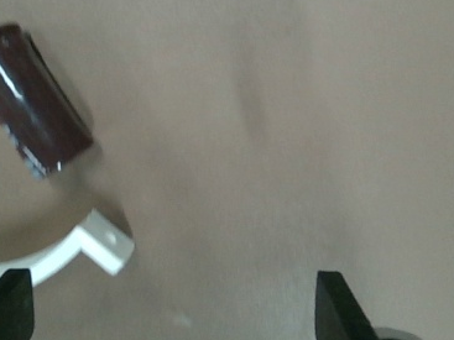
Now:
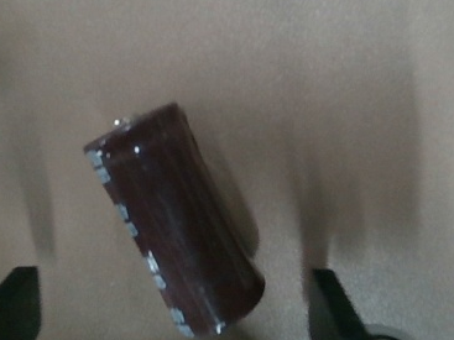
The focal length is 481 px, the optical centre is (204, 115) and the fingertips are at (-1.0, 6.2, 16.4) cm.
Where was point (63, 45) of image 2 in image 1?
out of view
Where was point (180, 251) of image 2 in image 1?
[24, 116]
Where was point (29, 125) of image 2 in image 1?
out of view
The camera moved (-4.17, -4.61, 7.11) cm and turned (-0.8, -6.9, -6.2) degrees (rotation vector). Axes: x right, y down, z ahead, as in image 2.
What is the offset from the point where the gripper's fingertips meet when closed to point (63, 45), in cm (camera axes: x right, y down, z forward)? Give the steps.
Match in image 1: out of view, so can't triangulate
Estimated depth ~ 15.4 cm
Right of the camera = (x - centre x) * depth / focal length = (63 - 204) * 15.4 / 481 = -4.5 cm
Down from the camera = (y - centre y) * depth / focal length = (45 - 115) * 15.4 / 481 = -2.2 cm
Offset = (right, down, depth) - fingertips = (-4.5, -2.2, 15.4) - (-1.0, 6.2, 16.4) = (-3.5, -8.4, -1.0) cm
If I closed now, would that point be between the fingertips? no
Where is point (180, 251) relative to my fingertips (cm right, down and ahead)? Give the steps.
Match in image 1: (24, 116)
Lens distortion: small
Without the rotation = (24, 116) rotated by (0.8, 6.9, 6.2) degrees = (89, 94)
Disparity in y = 94 - 251 = -157 px
Pixels from centre = 94 - 115 = -21 px
Depth = (focal length * move down - pixels from centre * move ahead) / disparity = (481 * (-4.61) - (-21) * 7.11) / (-157) = (-2217.41 - (-149.31)) / (-157) = -2068.1 / (-157) = 13.2 cm
Right of the camera = (x - centre x) * depth / focal length = (180 - 204) * 13.2 / 481 = -0.7 cm
Down from the camera = (y - centre y) * depth / focal length = (251 - 115) * 13.2 / 481 = 3.7 cm
Offset = (right, down, depth) - fingertips = (-0.7, 3.7, 13.2) - (-1.0, 6.2, 16.4) = (0.3, -2.5, -3.2) cm
If I closed now, would that point be between the fingertips? no
